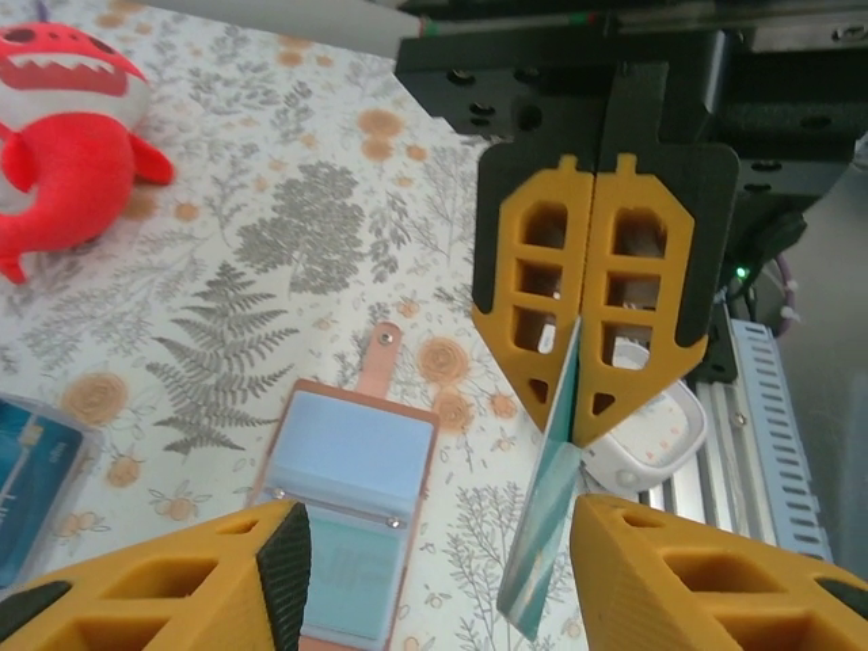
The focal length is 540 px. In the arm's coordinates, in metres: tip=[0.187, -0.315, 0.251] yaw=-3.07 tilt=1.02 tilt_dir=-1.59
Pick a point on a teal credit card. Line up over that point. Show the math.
Teal credit card: at (545, 540)
Going straight down, the gripper lands at: (382, 623)
Error right in the image ≈ 0.024 m
Error up in the image ≈ 0.001 m
Image right, in the arm's axes = (cos(yaw), sin(yaw)) = (cos(-3.07), sin(-3.07)) = (-0.997, -0.072)
Image up, in the arm's axes = (-sin(yaw), cos(yaw)) = (0.072, -0.997)
Move = error right · image right + error up · image up = 0.024 · (-0.997, -0.072) + 0.001 · (0.072, -0.997) = (-0.024, -0.003) m
New position = tip + move = (0.187, -0.315) + (-0.024, -0.003) = (0.163, -0.318) m
Length of the move = √((-0.024)² + (-0.003)²) = 0.024 m
Lined up before the move (within 0.02 m)? 0.024 ≥ 0.02, so no
